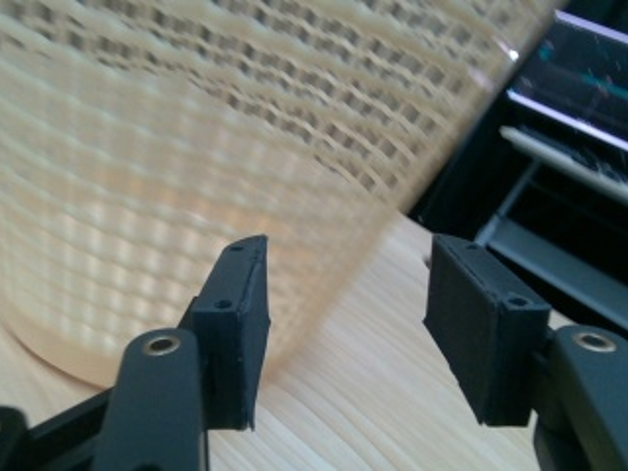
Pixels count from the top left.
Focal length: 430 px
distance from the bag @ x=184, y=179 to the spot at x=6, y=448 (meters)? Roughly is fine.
Not in this picture.

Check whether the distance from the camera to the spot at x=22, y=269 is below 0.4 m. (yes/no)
Yes.

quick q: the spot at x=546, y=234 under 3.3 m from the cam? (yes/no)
Yes.

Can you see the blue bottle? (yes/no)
No.

